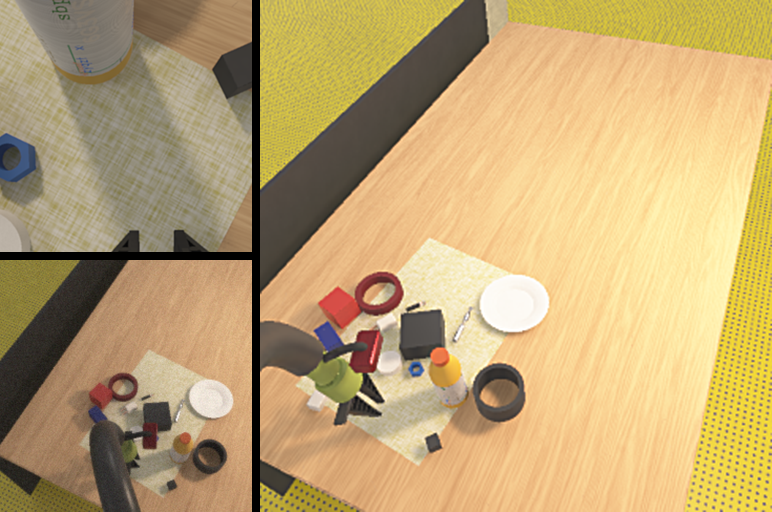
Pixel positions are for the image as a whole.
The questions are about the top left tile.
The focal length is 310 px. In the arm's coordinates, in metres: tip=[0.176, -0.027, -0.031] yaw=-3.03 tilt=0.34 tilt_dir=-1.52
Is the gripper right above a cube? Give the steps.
Cube: pixel (240, 69)
Where the gripper would land: (152, 234)
Gap right in the image ≈ 0.051 m
Gap up in the image ≈ 0.099 m
Image right, in the arm's axes = (cos(yaw), sin(yaw)) = (cos(-3.03), sin(-3.03)) = (-0.994, -0.111)
Image up, in the arm's axes = (-sin(yaw), cos(yaw)) = (0.111, -0.994)
Move = gap right × image right + gap up × image up = 0.051 × (-0.994, -0.111) + 0.099 × (0.111, -0.994) = (-0.040, -0.104) m
New position = tip + move = (0.176, -0.027) + (-0.040, -0.104) = (0.136, -0.131) m
Length of the move = √((-0.040)² + (-0.104)²) = 0.111 m
Lined up (within 0.02 m)? 0.111 ≥ 0.02, so no
